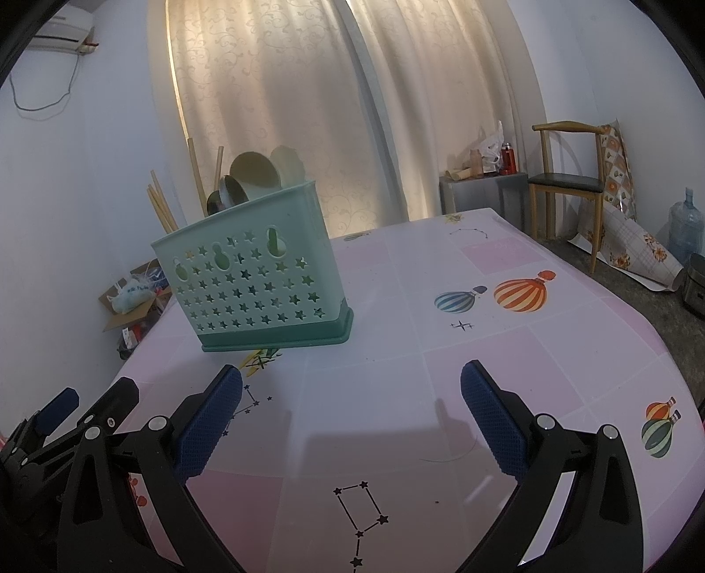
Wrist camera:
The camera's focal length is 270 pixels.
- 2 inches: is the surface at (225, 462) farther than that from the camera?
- yep
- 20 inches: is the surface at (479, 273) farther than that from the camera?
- nope
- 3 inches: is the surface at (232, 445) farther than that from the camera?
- yep
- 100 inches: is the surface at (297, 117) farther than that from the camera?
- nope
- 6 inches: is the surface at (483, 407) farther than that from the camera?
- nope
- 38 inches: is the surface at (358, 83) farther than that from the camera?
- yep
